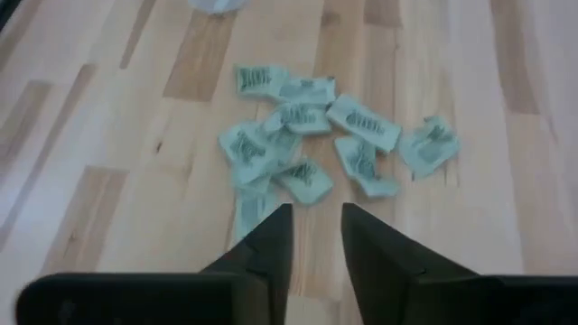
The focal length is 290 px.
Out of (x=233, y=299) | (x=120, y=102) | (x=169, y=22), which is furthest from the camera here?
(x=169, y=22)

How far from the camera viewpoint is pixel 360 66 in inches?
11.02

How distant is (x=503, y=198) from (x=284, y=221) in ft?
0.737

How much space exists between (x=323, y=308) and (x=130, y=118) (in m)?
0.225

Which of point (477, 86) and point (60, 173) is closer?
point (60, 173)

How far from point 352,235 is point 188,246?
165mm

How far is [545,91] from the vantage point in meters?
0.269

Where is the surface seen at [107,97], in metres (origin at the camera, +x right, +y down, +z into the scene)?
(-0.168, -0.061, 0.268)

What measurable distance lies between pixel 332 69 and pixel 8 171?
0.294 meters

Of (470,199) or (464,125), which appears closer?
(470,199)

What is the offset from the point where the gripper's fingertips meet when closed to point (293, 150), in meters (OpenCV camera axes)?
(-0.007, -0.030, 0.136)

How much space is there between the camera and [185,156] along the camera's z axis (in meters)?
0.246

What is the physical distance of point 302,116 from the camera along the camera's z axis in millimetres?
255

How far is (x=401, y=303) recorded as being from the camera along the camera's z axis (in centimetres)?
6.2

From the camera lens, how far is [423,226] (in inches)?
8.83

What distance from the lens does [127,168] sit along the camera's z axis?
9.55 inches

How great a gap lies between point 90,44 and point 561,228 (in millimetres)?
447

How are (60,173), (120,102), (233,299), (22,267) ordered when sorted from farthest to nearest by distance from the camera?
1. (120,102)
2. (60,173)
3. (22,267)
4. (233,299)

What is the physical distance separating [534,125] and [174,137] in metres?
0.315

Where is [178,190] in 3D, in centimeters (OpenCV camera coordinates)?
(-9.0, 2.1, 23.6)

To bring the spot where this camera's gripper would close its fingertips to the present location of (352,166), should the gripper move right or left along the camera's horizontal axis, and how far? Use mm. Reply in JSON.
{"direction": "right", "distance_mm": 40}

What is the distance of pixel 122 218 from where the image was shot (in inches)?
8.95

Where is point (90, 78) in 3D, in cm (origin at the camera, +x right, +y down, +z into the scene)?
(-18.9, -8.2, 27.6)

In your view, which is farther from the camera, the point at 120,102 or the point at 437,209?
the point at 120,102

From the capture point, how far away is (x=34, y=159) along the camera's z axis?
0.807 feet

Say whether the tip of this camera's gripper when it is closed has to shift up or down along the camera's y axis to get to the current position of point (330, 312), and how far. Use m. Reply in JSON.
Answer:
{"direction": "down", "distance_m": 0.085}

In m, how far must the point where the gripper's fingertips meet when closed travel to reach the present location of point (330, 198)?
0.126
